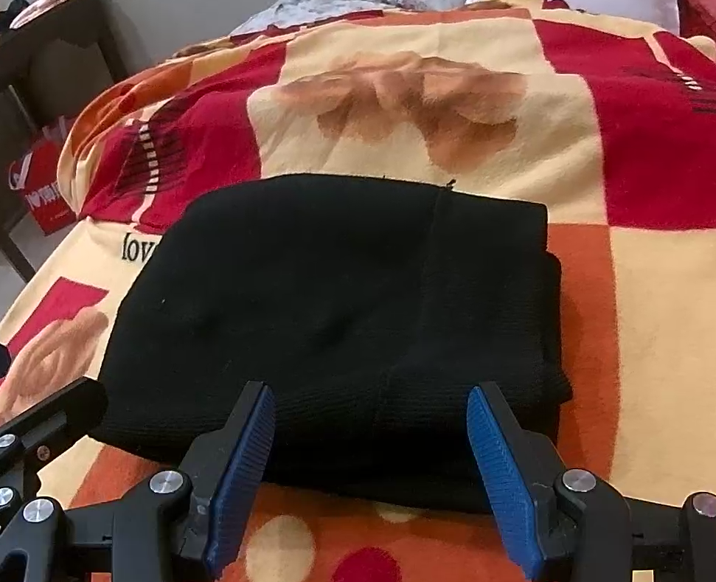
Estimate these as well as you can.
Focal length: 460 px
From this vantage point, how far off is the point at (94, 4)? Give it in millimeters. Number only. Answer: 1230
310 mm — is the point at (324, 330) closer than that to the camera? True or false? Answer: true
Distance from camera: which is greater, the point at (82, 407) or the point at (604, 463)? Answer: point at (604, 463)
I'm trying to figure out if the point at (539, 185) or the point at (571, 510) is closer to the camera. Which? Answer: point at (571, 510)
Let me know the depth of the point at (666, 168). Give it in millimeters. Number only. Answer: 223
